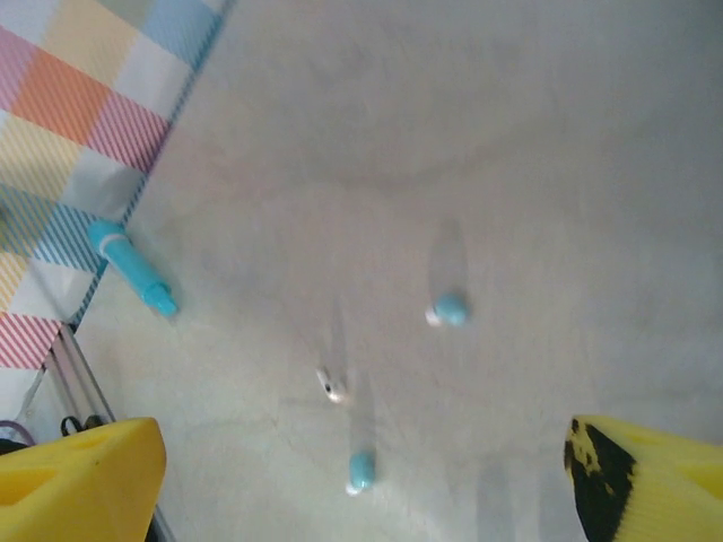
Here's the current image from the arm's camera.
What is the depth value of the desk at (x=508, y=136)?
around 0.297 m
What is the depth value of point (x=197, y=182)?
around 0.538 m
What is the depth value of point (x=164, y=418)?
around 0.452 m
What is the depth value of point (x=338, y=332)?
around 0.342 m
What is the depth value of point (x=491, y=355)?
around 0.266 m
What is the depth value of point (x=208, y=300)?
around 0.458 m
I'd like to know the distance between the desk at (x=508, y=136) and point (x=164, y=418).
around 0.415 m
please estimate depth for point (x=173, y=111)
around 0.671 m
